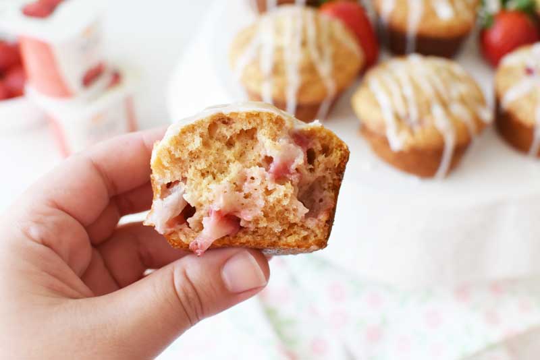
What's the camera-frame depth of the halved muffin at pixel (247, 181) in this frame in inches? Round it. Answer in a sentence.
Looking through the camera, the halved muffin at pixel (247, 181) is about 12 inches away.

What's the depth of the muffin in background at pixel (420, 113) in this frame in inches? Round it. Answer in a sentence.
Looking through the camera, the muffin in background at pixel (420, 113) is about 17 inches away.

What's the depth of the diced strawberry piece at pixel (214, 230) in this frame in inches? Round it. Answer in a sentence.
Looking through the camera, the diced strawberry piece at pixel (214, 230) is about 12 inches away.

